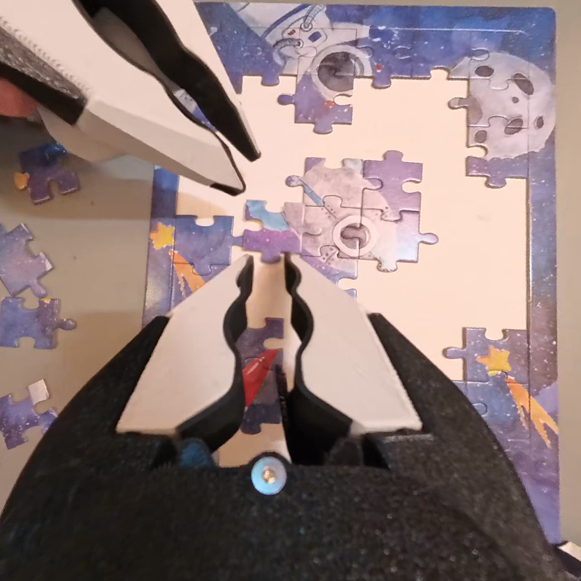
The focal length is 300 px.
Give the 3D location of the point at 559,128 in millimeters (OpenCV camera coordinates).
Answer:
(144, -89, 168)

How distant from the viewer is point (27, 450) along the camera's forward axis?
0.150 metres

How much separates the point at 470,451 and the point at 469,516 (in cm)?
1.3

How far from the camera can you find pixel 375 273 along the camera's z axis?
0.529ft

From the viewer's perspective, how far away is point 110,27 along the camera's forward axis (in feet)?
0.341

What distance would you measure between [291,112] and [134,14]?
0.086 m

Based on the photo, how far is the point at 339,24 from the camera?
16.7 centimetres

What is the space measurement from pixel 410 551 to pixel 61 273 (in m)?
0.189

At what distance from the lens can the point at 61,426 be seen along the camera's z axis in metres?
0.061

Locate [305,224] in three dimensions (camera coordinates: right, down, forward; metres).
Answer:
(0.007, -0.037, 0.161)

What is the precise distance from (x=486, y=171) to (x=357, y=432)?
6.51 inches

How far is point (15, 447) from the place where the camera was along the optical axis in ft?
0.492

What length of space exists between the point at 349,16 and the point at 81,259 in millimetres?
204

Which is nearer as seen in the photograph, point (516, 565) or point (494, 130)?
point (516, 565)

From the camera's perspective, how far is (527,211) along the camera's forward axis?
166mm

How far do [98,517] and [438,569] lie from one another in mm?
51

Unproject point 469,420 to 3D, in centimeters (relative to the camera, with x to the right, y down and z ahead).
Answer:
(3.8, 2.8, 6.7)

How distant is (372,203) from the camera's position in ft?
0.535

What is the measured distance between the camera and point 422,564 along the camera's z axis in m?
0.044
